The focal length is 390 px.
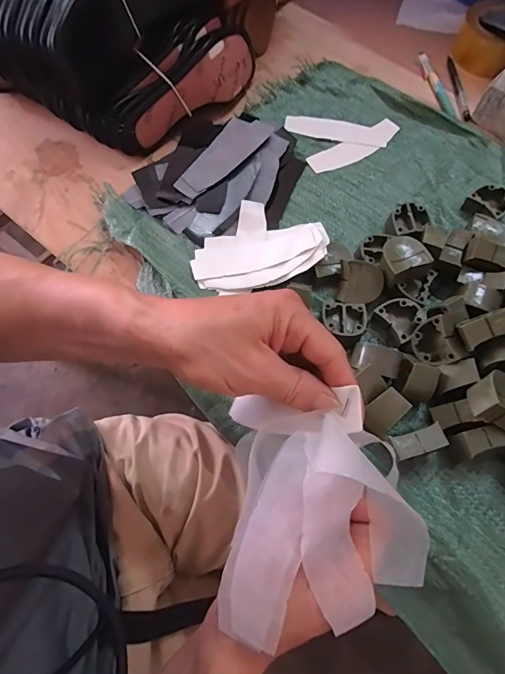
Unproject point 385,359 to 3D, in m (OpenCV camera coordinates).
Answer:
(0.122, 0.020, 0.363)

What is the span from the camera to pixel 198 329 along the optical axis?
0.228 metres

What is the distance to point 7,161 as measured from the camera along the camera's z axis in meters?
0.512

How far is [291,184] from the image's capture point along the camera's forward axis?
0.493 metres

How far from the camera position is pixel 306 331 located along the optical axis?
0.235m

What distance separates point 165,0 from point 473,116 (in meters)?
0.419

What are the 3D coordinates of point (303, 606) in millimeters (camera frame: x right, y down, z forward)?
(28, 146, 213)

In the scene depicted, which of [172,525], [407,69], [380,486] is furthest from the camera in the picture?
[407,69]

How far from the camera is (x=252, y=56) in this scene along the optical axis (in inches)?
21.60

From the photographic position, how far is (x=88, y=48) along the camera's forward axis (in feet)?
1.480

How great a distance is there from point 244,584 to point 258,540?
0.95 inches

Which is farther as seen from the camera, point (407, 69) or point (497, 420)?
point (407, 69)

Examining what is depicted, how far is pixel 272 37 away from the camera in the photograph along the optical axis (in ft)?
2.005

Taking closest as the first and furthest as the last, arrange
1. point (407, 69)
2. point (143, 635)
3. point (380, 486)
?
point (380, 486), point (143, 635), point (407, 69)

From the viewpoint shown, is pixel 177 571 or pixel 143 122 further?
pixel 143 122

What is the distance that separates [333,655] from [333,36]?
1214mm

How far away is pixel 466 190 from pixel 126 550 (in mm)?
554

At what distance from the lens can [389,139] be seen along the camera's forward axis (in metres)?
0.520

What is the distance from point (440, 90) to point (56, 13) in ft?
1.598

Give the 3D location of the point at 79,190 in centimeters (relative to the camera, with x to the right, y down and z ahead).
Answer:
(-22.0, -18.7, 50.1)

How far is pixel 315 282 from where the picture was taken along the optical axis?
0.424 m

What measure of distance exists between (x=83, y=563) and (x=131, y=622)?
7.0 cm

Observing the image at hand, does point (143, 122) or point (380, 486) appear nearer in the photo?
point (380, 486)
